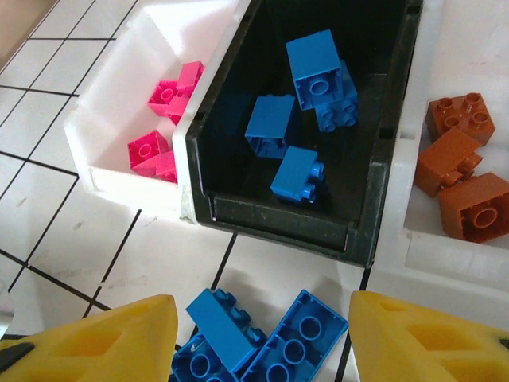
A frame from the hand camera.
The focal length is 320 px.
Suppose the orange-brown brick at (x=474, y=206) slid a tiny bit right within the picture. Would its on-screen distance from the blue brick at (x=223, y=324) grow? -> yes
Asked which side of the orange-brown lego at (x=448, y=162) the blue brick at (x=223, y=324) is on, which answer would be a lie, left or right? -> right
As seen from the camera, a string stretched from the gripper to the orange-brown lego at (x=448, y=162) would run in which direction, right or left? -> right
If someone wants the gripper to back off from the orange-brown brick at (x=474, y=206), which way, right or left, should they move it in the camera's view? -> left
